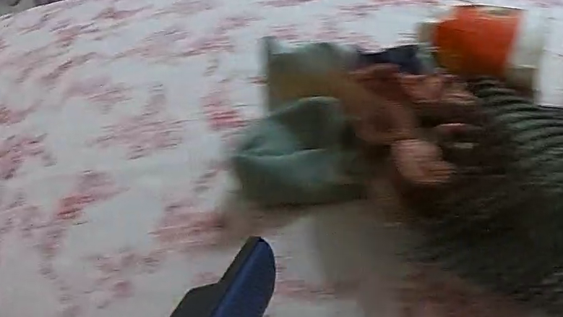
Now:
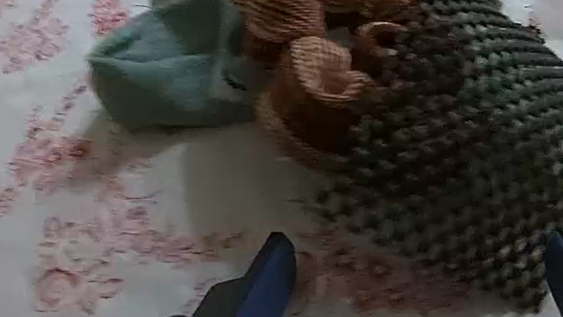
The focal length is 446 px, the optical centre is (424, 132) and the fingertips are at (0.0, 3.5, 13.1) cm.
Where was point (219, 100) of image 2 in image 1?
[334, 183]
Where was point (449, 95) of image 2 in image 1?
[505, 174]
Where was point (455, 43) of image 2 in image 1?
[504, 136]
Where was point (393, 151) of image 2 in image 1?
[468, 215]
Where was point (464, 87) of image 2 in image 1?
[514, 167]
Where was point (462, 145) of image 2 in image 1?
[516, 207]
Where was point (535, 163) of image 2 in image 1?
out of view
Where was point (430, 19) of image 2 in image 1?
[486, 120]
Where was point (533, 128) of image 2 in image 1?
out of view
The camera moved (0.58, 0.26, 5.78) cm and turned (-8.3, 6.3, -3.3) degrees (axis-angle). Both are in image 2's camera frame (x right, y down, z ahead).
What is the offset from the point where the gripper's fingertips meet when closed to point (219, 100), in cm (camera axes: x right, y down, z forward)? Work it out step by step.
Match in image 1: (334, 183)
Lens distortion: too large to triangulate
Depth by eye ≈ 14.1 cm
Right of the camera ≈ -7.0 cm
Down from the camera ≈ -1.1 cm
Offset = (right, down, depth) - fingertips = (-7.0, -1.1, 14.1) - (0.0, 3.5, 13.1) = (-7.0, -4.6, 1.0) cm
Between the fingers? no
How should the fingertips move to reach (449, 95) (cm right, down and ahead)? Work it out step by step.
Match in image 1: (505, 174)
Lens distortion: small
Corrected for the turn = (505, 174) rotated by (8.3, -6.3, 3.3) degrees = (454, 112)
Disparity in y = 112 - 95 = 17 px
Pixels from centre = 112 - 132 = -20 px
Depth = (focal length × move down - pixels from centre × move ahead) / disparity = (446 × 0.26 - (-20) × 5.78) / 17 = (115.96 - (-115.6)) / 17 = 231.56 / 17 = 13.6 cm
Right of the camera = (x - centre x) × depth / focal length = (449 - 424) × 13.6 / 446 = 0.8 cm
Down from the camera = (y - centre y) × depth / focal length = (95 - 132) × 13.6 / 446 = -1.1 cm
Offset = (right, down, depth) - fingertips = (0.8, -1.1, 13.6) - (0.0, 3.5, 13.1) = (0.8, -4.6, 0.5) cm
Between the fingers? no
